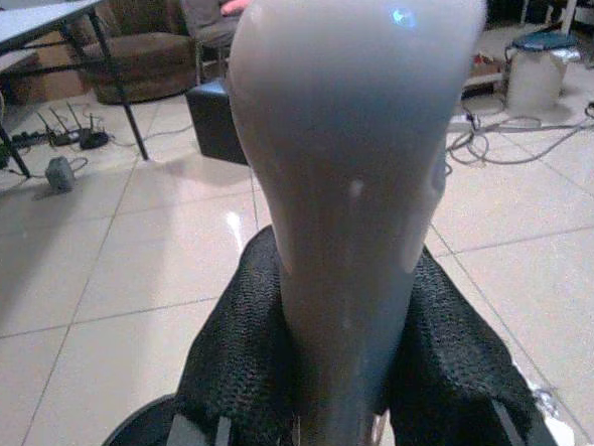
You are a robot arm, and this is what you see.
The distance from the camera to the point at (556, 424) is 74.3 centimeters.
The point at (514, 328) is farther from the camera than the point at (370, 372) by 84.2 centimeters.
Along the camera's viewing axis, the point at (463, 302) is 6.8 centimeters out.
